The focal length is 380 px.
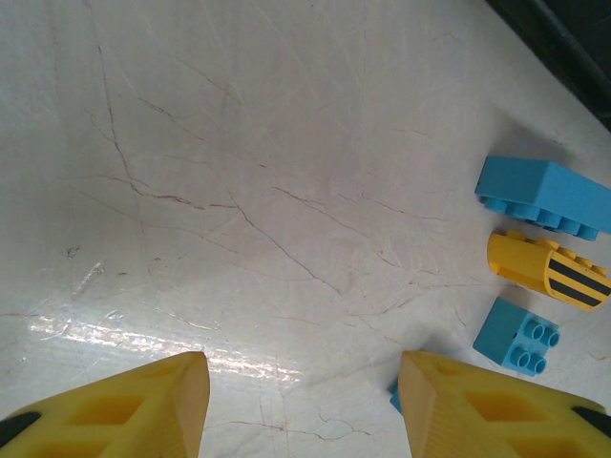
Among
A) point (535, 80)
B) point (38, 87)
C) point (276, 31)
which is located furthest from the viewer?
point (535, 80)

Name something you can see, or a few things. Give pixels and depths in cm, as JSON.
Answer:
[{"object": "small blue lego", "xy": [516, 334], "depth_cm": 19.0}, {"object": "striped yellow lego", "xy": [549, 270], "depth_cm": 16.6}]

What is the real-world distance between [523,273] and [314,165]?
11.6cm

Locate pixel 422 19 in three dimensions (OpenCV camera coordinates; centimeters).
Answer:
(4.9, -8.4, 14.8)

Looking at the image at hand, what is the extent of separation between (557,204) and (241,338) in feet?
0.472

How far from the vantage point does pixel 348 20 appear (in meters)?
0.137

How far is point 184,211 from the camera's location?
129 mm

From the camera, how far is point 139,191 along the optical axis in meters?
0.122

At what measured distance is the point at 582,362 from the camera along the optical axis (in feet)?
0.839

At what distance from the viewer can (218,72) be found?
123mm

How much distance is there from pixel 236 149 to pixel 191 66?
0.098ft

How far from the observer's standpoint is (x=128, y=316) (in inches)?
5.11

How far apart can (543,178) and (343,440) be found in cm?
15.1

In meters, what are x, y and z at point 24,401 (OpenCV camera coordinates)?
(-0.091, 0.057, 0.123)

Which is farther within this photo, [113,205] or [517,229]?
[517,229]

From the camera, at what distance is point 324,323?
0.163 m

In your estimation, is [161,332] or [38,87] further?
[161,332]

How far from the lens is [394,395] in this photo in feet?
0.601
